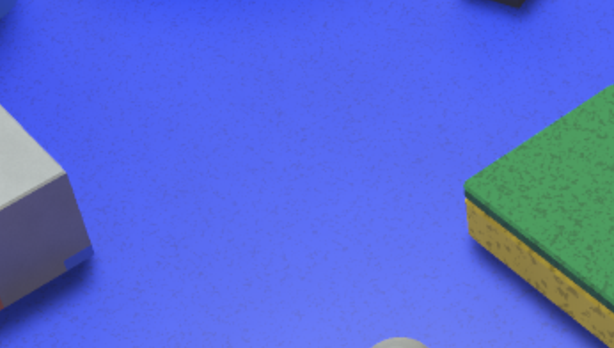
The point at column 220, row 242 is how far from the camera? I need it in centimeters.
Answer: 58.6 centimeters
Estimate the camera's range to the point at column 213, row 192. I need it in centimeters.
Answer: 60.4 centimeters
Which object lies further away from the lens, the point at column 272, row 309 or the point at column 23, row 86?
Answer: The point at column 23, row 86
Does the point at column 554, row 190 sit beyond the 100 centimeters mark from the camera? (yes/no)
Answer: No
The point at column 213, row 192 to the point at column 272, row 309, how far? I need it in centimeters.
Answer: 6.2 centimeters
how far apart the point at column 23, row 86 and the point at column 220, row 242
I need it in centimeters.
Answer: 12.2 centimeters
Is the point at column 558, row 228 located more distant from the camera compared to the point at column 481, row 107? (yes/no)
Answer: No
